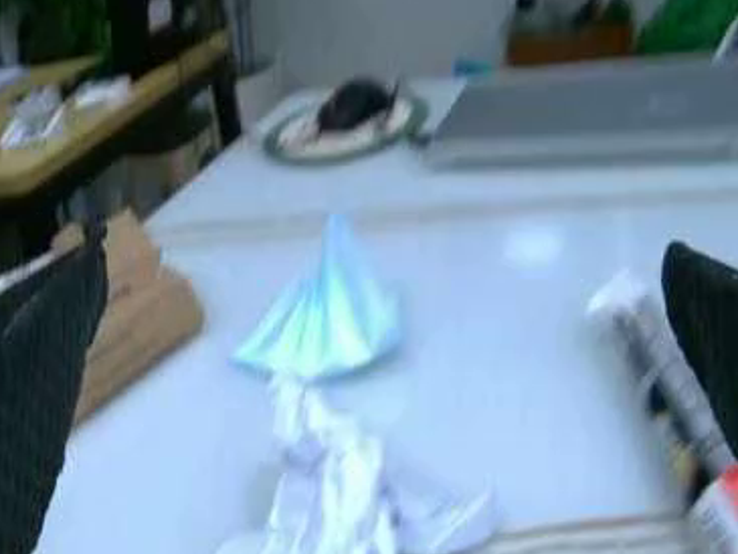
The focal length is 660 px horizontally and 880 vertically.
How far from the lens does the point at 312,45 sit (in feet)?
9.158

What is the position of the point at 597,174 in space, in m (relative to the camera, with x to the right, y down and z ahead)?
(0.205, -0.070, 0.607)

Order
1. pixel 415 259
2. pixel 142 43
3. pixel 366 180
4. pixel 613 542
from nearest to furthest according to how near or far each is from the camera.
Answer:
pixel 613 542, pixel 415 259, pixel 366 180, pixel 142 43

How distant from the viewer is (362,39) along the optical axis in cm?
270.5

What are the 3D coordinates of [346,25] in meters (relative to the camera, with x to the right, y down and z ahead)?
(-0.094, -0.787, 2.705)

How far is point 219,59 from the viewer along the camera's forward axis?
1698 mm

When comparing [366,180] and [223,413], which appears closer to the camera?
[223,413]

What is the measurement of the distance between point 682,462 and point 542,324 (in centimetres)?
14.4

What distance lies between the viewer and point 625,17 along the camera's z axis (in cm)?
211.6

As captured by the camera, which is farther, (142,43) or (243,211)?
(142,43)

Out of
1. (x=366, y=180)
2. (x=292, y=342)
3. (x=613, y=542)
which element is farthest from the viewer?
(x=366, y=180)

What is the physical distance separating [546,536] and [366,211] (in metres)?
0.359

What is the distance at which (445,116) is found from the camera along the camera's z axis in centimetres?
75.8

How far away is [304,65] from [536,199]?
2.367 metres

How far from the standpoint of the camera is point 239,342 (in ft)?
1.640

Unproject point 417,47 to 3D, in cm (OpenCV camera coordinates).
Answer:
(19.2, -69.4, 263.9)

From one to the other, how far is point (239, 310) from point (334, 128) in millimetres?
340

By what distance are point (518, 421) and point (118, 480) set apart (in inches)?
9.67

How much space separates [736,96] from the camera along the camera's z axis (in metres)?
0.641

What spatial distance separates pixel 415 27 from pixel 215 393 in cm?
232.4

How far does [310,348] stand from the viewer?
1.495 ft

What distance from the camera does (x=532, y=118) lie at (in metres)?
0.697

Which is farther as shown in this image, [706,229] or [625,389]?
[706,229]
